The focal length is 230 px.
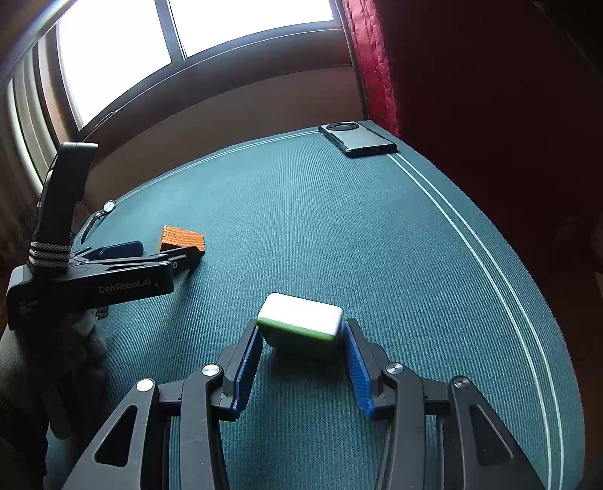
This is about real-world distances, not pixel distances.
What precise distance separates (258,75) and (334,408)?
2.153ft

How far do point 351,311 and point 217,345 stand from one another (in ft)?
0.288

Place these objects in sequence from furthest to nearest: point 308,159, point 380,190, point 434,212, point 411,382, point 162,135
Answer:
point 162,135 > point 308,159 > point 380,190 > point 434,212 > point 411,382

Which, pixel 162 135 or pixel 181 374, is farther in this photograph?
pixel 162 135

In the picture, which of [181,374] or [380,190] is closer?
[181,374]

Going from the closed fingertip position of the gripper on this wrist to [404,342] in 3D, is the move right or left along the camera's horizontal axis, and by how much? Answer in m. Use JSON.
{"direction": "right", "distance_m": 0.056}

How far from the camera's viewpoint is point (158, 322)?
0.156 metres

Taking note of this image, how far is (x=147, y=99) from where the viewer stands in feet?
1.365

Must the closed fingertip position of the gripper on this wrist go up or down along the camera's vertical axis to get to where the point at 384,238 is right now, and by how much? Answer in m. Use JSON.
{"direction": "up", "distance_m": 0.057}

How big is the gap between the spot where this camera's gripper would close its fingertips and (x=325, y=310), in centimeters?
2.7

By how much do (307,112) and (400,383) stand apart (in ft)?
2.041

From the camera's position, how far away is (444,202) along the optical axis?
19.0 cm

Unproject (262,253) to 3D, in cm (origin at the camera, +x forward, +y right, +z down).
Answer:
(18.5, -3.2, -0.9)

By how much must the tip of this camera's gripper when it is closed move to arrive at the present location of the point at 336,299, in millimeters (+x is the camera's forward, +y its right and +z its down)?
(16, 20, -15)

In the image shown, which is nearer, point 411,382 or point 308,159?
point 411,382

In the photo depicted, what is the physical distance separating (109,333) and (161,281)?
0.116 m

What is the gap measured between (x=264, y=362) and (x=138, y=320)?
0.126 meters

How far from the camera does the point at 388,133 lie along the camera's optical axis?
33.7 centimetres

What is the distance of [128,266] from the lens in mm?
116

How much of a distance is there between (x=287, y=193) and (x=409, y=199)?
0.414ft

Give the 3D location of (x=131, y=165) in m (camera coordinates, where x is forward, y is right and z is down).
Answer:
(0.546, -0.555, -0.321)

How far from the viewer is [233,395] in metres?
0.068

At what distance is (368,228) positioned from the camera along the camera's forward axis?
182 mm

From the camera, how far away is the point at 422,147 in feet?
1.085

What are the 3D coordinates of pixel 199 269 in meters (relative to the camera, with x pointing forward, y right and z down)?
(0.188, -0.090, 0.004)

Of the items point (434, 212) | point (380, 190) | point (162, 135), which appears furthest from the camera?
point (162, 135)

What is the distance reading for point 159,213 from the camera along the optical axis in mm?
285
